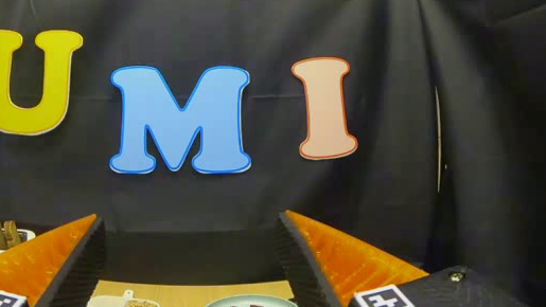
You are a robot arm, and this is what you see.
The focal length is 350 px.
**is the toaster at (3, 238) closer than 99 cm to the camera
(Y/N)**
Y

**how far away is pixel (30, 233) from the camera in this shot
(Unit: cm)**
63.0 cm

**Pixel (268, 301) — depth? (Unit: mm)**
690 mm

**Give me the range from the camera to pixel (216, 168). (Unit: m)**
0.815 m

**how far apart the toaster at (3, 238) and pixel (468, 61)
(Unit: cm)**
120.8 cm

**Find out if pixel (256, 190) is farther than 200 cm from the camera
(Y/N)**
N

